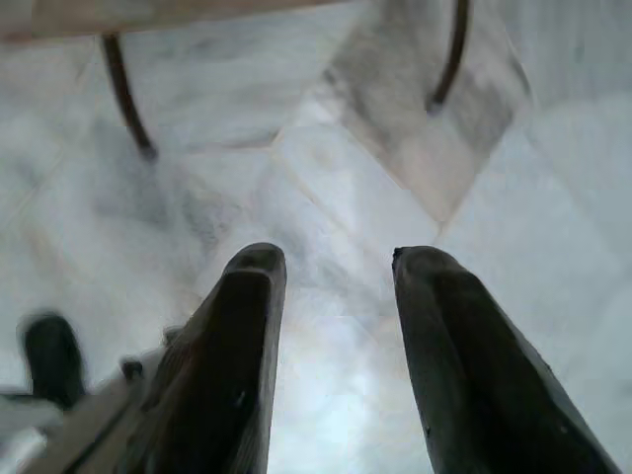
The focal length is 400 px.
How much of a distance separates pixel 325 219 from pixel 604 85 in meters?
0.592

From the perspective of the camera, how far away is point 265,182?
639mm

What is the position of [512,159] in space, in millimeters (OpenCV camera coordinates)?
(342, -121, 672)

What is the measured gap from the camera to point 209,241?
625mm

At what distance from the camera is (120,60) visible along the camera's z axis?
0.473 metres

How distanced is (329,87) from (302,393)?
1.635 ft

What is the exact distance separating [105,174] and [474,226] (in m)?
0.598

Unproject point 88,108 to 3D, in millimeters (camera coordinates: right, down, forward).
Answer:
(-342, -188, 609)

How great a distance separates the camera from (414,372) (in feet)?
0.270

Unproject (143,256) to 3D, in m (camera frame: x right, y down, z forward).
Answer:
(-0.259, 0.039, 0.613)

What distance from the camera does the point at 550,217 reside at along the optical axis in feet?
2.241

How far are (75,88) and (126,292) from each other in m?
0.322

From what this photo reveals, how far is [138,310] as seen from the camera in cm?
60.9

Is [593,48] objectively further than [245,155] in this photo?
Yes

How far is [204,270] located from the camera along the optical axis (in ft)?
2.043

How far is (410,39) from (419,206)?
282 millimetres

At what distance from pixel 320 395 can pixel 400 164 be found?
0.398 metres

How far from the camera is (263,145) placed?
64.0 cm

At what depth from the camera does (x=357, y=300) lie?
25.52 inches

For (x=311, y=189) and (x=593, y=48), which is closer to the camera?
(x=311, y=189)

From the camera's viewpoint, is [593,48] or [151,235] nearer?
[151,235]
